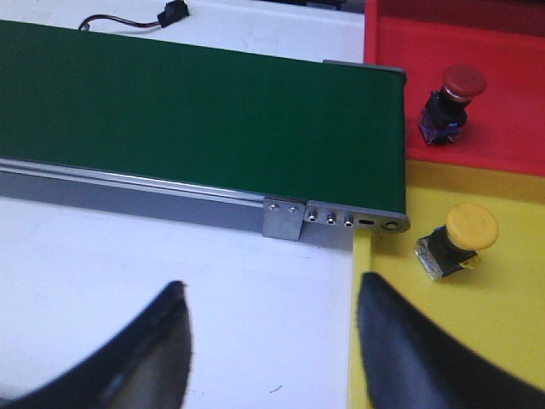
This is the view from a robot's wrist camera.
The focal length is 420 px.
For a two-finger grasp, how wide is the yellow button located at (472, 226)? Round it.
4 cm

